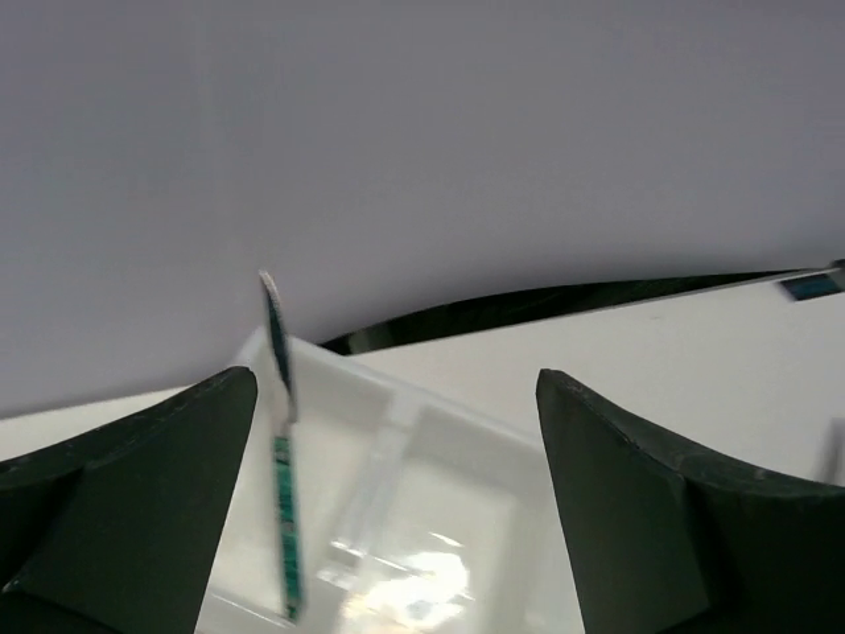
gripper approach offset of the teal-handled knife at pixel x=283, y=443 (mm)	82
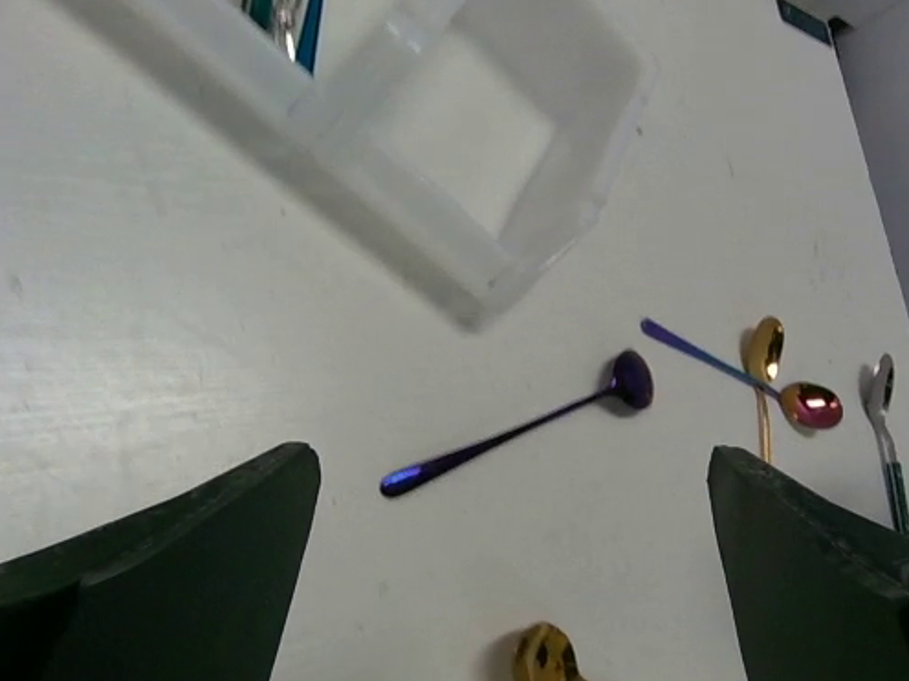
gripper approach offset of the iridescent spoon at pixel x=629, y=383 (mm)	197
